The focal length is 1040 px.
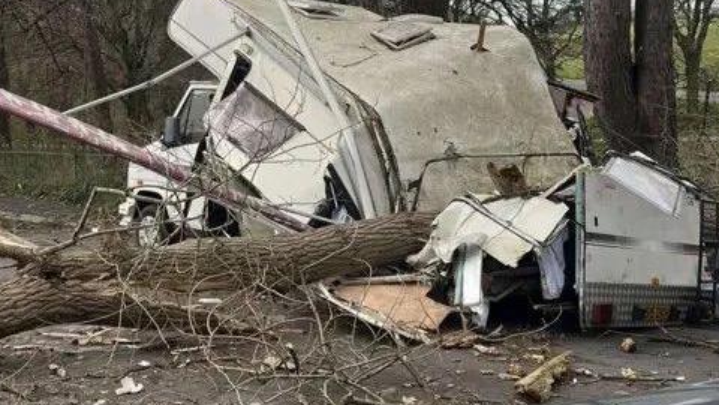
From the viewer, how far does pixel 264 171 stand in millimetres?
8684

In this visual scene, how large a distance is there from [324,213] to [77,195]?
11161 mm

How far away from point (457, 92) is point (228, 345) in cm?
332

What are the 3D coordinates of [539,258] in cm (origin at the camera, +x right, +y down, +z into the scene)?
(124, 38, 723)

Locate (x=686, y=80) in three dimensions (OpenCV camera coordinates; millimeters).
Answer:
(5839, -2185, 18655)

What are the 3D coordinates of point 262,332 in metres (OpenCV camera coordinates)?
(-0.58, 0.77, 6.23)

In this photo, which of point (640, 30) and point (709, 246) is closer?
point (709, 246)

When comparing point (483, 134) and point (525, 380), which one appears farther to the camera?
point (483, 134)

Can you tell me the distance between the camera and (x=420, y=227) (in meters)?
8.04

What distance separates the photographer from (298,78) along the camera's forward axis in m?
8.62

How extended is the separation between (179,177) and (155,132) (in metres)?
2.78

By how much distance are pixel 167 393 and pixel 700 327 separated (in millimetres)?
4231

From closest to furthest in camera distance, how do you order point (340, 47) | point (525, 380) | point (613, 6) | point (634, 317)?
point (525, 380) → point (634, 317) → point (340, 47) → point (613, 6)

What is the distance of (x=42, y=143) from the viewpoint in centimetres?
2058

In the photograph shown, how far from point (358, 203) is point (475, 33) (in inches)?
92.0

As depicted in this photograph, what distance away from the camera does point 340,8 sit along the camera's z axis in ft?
33.6

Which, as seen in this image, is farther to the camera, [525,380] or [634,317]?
[634,317]

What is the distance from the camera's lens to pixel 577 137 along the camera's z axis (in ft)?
31.7

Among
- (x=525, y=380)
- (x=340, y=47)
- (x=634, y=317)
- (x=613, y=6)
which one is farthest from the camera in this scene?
(x=613, y=6)

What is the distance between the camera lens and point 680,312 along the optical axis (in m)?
7.76

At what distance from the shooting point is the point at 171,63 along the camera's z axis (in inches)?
822

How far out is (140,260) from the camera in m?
6.83

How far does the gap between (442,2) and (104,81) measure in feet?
26.8
